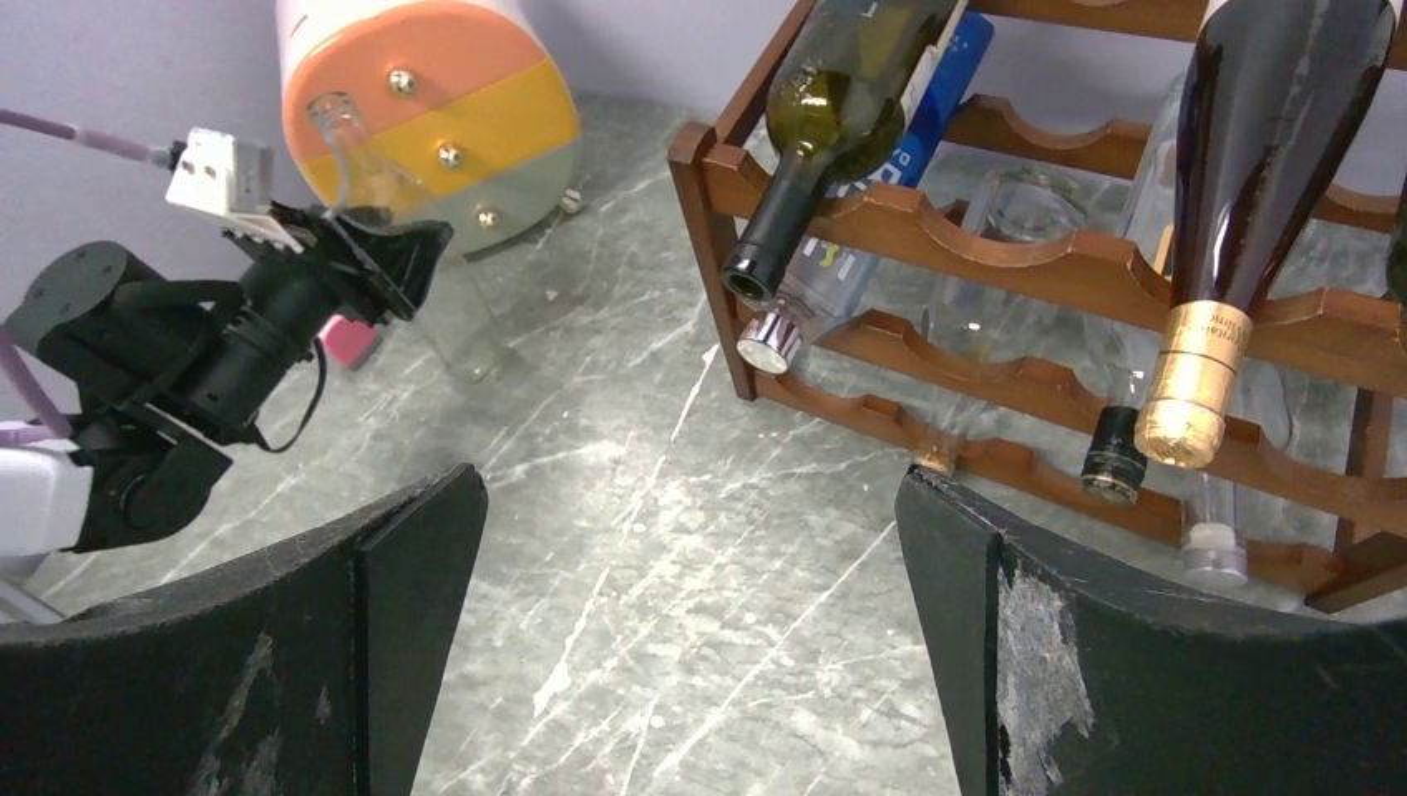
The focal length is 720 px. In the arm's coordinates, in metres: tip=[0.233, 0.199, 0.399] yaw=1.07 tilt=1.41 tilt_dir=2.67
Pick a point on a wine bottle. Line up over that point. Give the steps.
Wine bottle: pixel (871, 42)
Where the gripper would land: (806, 716)
Offset right in the image ≈ 0.069 m
Offset up in the image ≈ 0.272 m
Image right, in the arm's axes = (cos(yaw), sin(yaw)) = (cos(1.07), sin(1.07)) = (0.480, 0.877)
Image up, in the arm's axes = (-sin(yaw), cos(yaw)) = (-0.877, 0.480)
Move = offset right × image right + offset up × image up = 0.069 × (0.480, 0.877) + 0.272 × (-0.877, 0.480) = (-0.205, 0.191) m
New position = tip + move = (0.233, 0.199) + (-0.205, 0.191) = (0.028, 0.390) m
Distance to move = √((-0.205)² + 0.191²) = 0.280 m
Already lined up (within 0.02 m)? 0.280 ≥ 0.02, so no
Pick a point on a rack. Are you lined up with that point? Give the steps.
Rack: pixel (1326, 330)
Where the gripper would land: (806, 716)
Offset right in the image ≈ 0.230 m
Offset up in the image ≈ 0.107 m
Image right, in the arm's axes = (cos(yaw), sin(yaw)) = (cos(1.07), sin(1.07)) = (0.480, 0.877)
Image up, in the arm's axes = (-sin(yaw), cos(yaw)) = (-0.877, 0.480)
Move = offset right × image right + offset up × image up = 0.230 × (0.480, 0.877) + 0.107 × (-0.877, 0.480) = (0.017, 0.253) m
New position = tip + move = (0.233, 0.199) + (0.017, 0.253) = (0.250, 0.452) m
Distance to move = √(0.017² + 0.253²) = 0.254 m
Lined up (within 0.02 m)? 0.254 ≥ 0.02, so no
